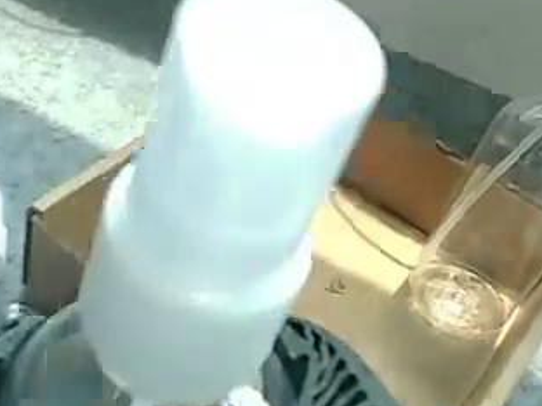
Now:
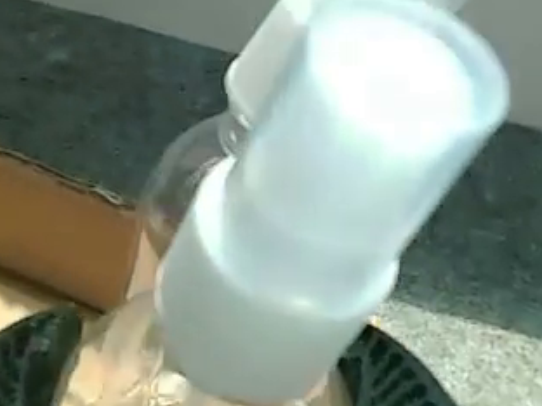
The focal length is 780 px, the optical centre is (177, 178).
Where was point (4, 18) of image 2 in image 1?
hidden
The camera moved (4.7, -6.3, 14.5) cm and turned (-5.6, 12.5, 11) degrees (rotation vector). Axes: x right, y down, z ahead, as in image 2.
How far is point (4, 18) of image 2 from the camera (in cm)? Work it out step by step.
Same point in image 1: hidden, so can't triangulate
Depth by eye: about 30.3 cm
